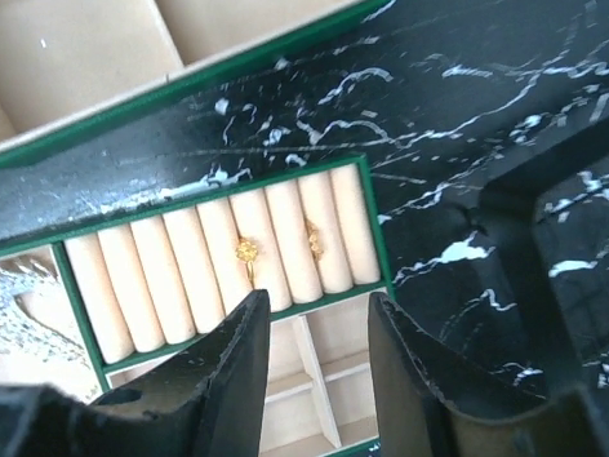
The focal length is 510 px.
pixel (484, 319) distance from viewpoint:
299 mm.
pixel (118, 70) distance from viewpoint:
236 mm.
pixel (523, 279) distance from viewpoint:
255 mm.
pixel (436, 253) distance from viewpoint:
286 mm.
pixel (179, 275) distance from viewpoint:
245 mm.
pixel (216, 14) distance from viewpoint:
240 mm.
